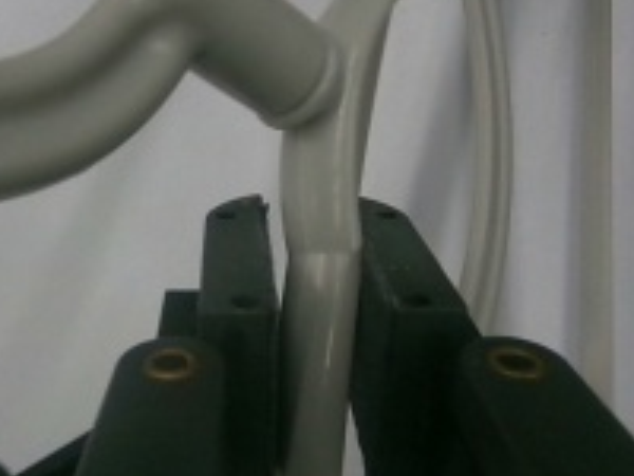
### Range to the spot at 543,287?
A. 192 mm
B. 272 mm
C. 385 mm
A

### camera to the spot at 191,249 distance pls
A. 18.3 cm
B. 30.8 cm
A

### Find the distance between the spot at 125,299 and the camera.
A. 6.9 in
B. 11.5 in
A

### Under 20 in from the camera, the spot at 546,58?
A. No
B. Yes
B

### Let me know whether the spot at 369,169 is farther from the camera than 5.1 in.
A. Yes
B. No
A

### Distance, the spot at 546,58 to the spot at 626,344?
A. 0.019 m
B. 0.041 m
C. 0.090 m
C

